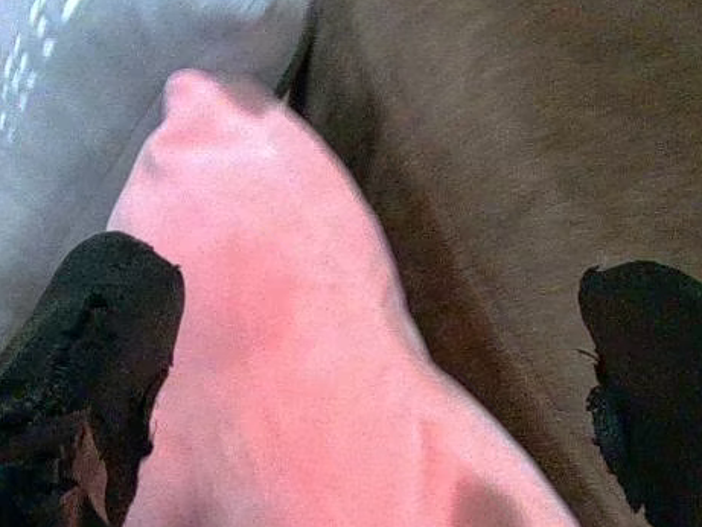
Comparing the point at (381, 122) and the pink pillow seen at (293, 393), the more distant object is the point at (381, 122).
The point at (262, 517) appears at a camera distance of 16.2 cm.
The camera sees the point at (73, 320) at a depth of 7.2 cm.
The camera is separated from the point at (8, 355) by 6.9 cm.
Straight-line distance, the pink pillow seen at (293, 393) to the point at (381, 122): 10.8 cm.
